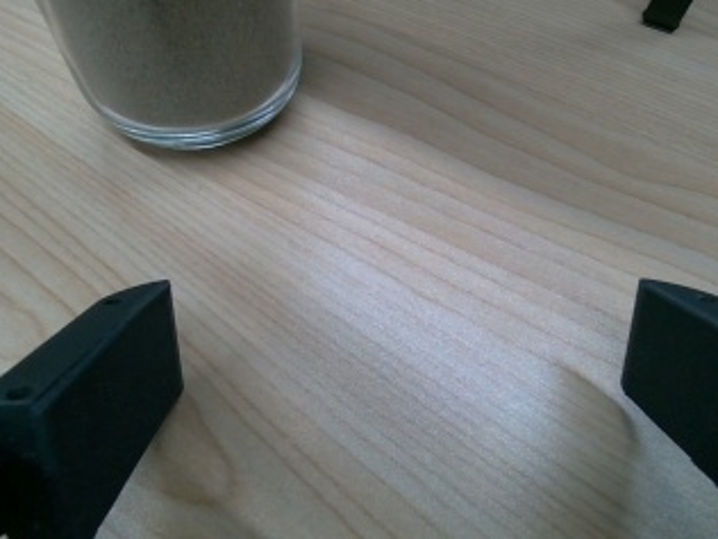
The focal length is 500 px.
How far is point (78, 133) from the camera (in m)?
0.175
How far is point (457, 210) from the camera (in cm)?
16.0
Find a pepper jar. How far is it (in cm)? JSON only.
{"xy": [182, 62], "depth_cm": 14.1}
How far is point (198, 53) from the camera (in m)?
0.140
